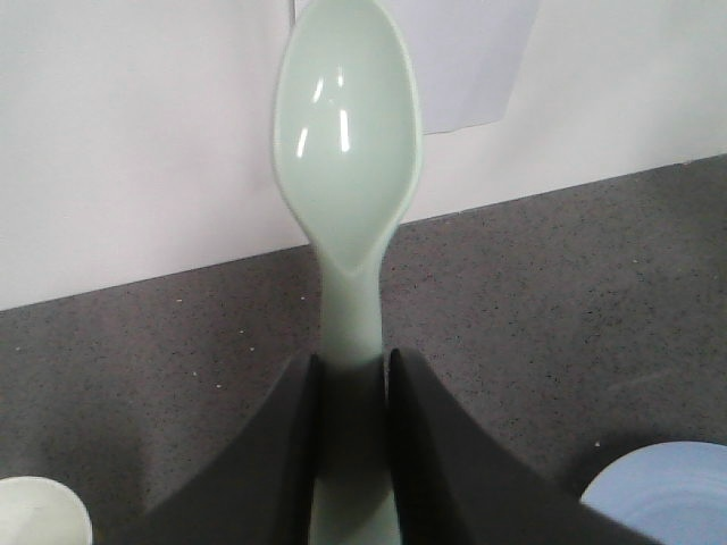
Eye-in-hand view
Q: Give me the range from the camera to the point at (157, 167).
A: about 460 millimetres
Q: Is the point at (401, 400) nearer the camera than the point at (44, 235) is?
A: yes
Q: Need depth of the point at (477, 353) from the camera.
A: about 491 millimetres
